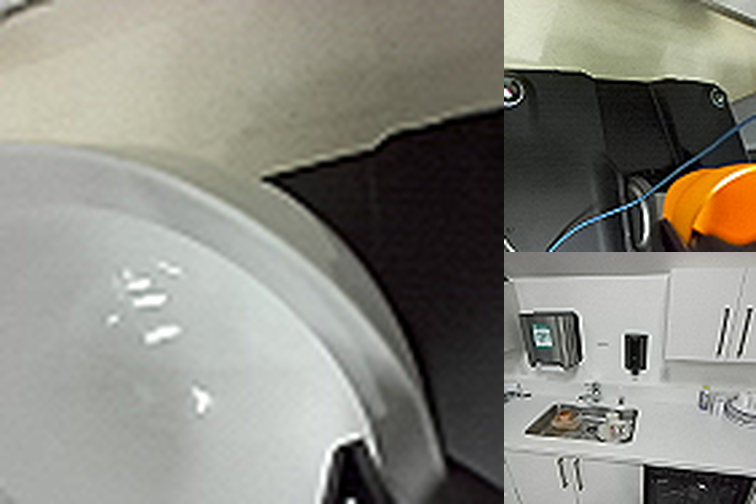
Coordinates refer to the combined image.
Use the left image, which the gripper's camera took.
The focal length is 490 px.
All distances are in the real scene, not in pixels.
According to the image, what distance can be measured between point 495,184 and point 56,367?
14.18 inches

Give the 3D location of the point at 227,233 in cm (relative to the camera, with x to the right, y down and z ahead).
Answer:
(-0.8, -0.6, 16.9)

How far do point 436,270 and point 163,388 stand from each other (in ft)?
0.93

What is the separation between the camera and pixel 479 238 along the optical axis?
0.39 m

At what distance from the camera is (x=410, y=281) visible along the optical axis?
415mm

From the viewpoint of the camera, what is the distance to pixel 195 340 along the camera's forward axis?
0.643 feet

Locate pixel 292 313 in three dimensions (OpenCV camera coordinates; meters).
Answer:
(0.016, 0.024, 0.189)

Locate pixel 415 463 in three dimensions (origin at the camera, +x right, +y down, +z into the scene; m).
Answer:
(0.063, 0.081, 0.179)

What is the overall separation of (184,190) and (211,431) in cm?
10.1

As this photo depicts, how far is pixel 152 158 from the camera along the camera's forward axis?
171mm

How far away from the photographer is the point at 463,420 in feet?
1.23

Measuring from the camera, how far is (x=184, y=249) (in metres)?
0.19

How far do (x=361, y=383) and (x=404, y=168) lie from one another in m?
0.32

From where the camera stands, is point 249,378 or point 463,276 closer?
point 249,378

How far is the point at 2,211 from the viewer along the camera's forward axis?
190 millimetres

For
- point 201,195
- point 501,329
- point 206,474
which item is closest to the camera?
point 201,195

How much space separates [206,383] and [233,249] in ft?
0.20

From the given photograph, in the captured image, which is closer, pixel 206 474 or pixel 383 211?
pixel 206 474

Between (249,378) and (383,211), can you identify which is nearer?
(249,378)

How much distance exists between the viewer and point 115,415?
0.698ft

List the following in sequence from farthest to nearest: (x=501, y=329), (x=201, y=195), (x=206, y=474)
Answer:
(x=501, y=329) > (x=206, y=474) > (x=201, y=195)

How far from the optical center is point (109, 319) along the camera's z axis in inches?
8.06
